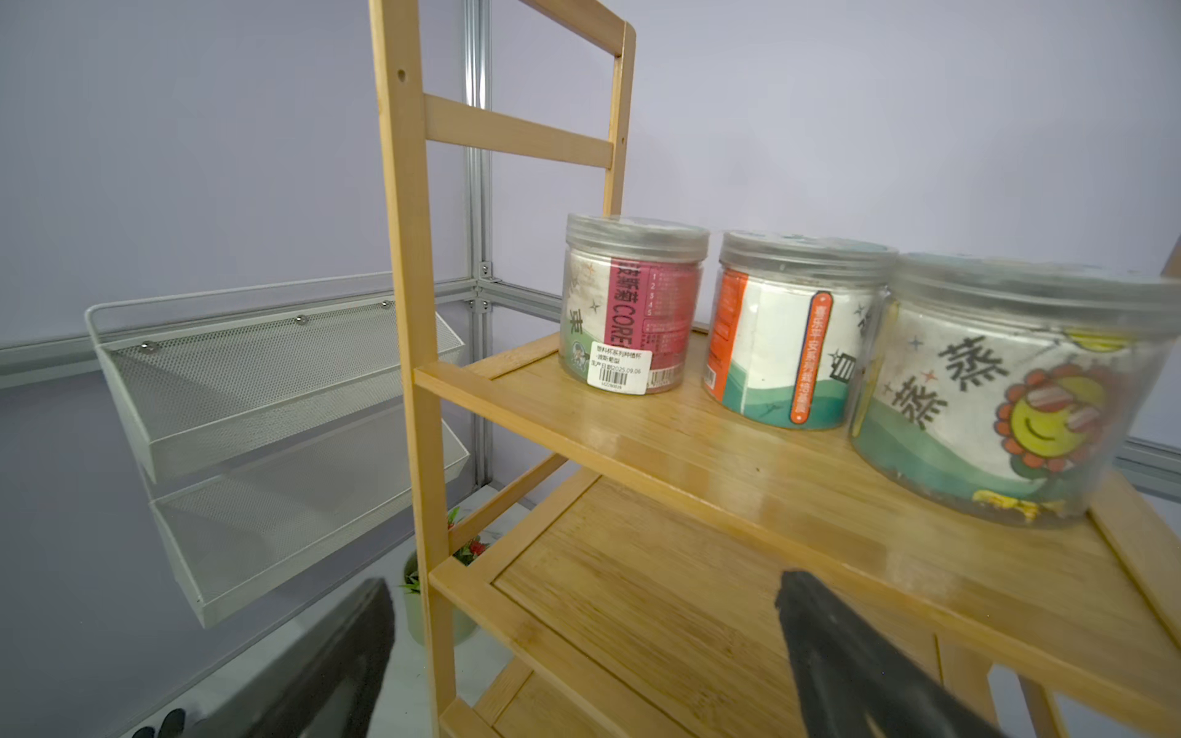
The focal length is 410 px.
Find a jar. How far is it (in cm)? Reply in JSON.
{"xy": [633, 259], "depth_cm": 21.1}
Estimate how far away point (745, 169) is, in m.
0.484
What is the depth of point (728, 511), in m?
0.147
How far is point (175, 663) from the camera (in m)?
0.521
